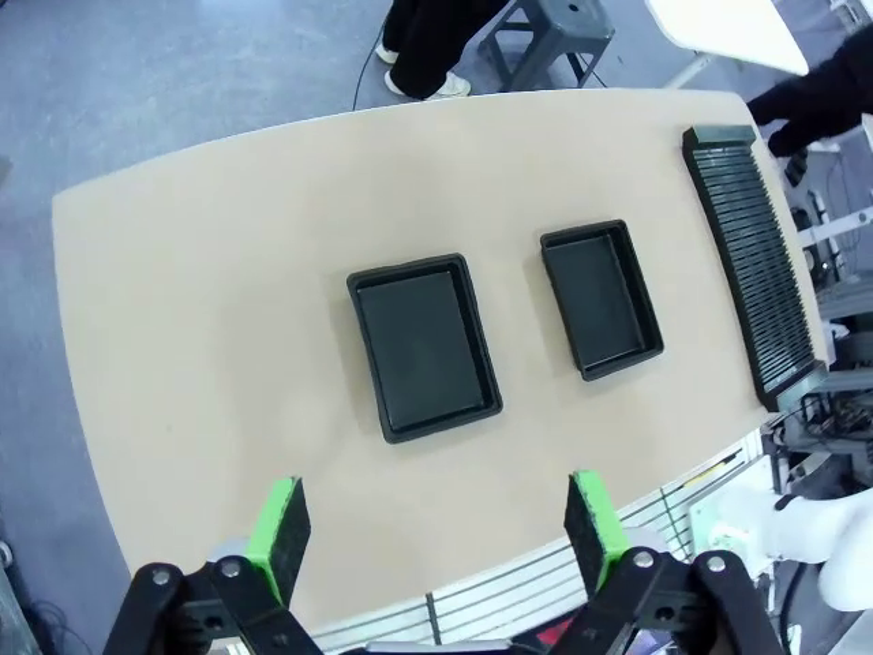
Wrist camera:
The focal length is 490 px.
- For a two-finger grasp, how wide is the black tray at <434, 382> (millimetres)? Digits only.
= 131
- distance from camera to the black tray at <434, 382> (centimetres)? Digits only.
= 56.4
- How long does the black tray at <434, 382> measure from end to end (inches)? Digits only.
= 7.4
